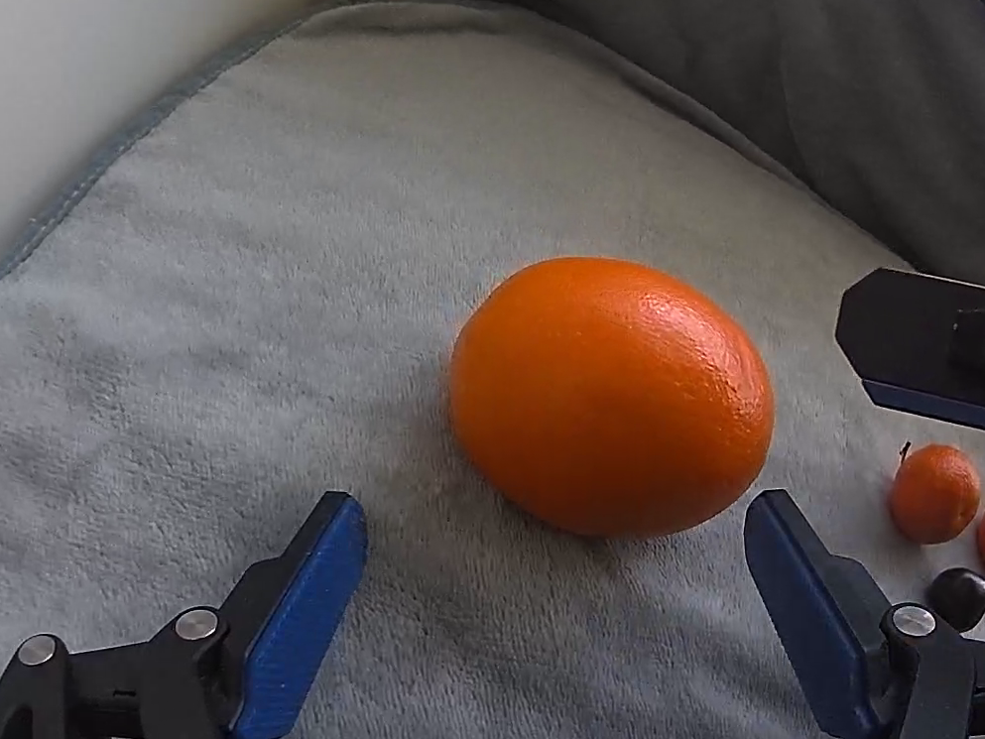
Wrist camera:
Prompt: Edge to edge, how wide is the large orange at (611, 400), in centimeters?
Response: To fit around the large orange at (611, 400), the fingers should spread 6.9 cm.

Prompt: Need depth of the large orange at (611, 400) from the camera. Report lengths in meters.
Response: The large orange at (611, 400) sits 0.112 m from the camera.

